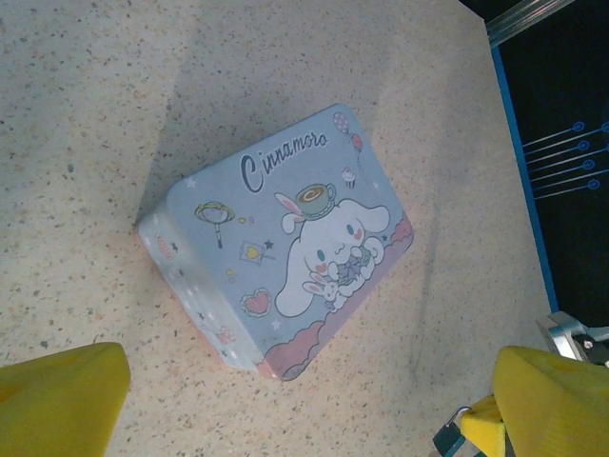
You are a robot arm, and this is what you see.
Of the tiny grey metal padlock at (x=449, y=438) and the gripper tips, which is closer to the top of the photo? The gripper tips are nearer the top of the photo than the tiny grey metal padlock at (x=449, y=438).
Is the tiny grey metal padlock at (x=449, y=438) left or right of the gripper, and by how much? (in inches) It comes to 4.8 in right.
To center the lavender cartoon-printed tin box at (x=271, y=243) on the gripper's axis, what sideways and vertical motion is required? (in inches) Shift 0.9 in left and 1.4 in down.
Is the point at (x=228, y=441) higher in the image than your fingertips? No.
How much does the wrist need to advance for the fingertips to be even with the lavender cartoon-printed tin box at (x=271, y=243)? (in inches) That'd be 4.9 in.
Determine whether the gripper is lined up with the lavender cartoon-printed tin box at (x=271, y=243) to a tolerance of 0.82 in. No.
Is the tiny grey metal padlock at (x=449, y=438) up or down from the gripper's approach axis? Move down.
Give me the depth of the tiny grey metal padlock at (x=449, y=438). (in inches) Estimated at 12.4 in.
